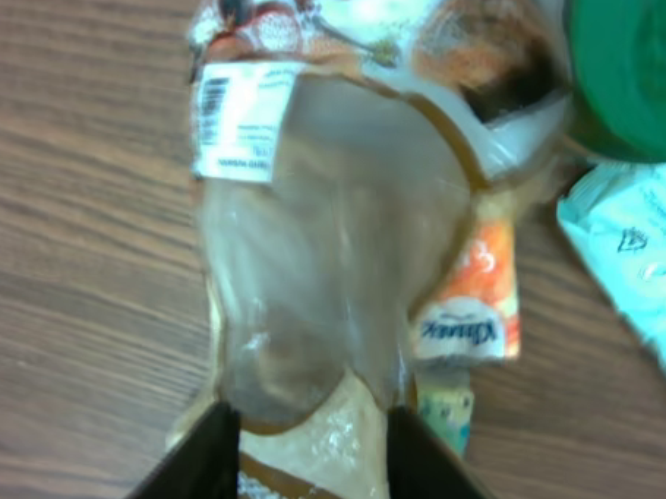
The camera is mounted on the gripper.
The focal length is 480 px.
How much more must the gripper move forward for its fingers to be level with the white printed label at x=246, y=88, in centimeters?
Roughly 6.1 centimeters.

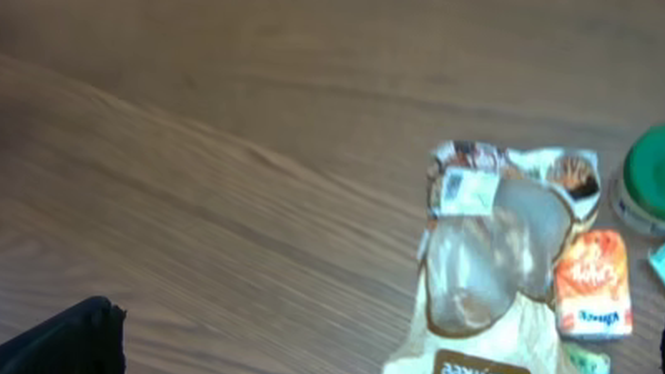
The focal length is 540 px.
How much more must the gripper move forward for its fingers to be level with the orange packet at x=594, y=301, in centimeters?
Roughly 23.1 centimeters.

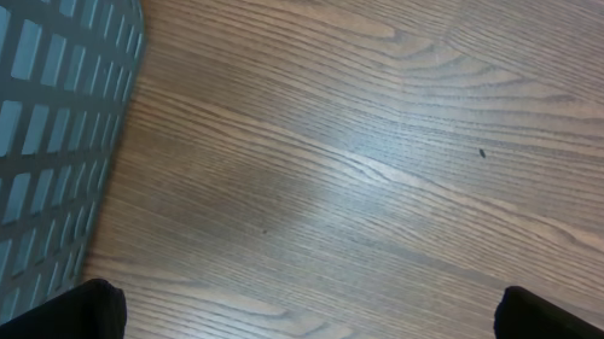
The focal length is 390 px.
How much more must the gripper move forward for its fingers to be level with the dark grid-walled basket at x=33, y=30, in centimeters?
Roughly 11.8 centimeters.

